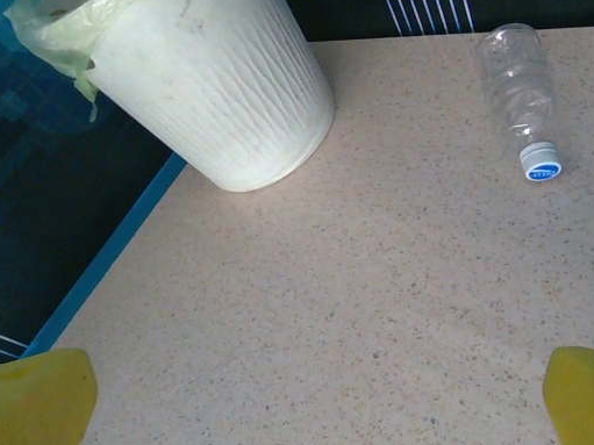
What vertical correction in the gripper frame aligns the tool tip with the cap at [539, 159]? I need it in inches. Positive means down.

2.7

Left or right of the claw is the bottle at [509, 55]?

right

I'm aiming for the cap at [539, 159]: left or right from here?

right

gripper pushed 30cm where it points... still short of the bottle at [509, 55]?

yep

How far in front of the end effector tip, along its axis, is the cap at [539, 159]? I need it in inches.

11.8

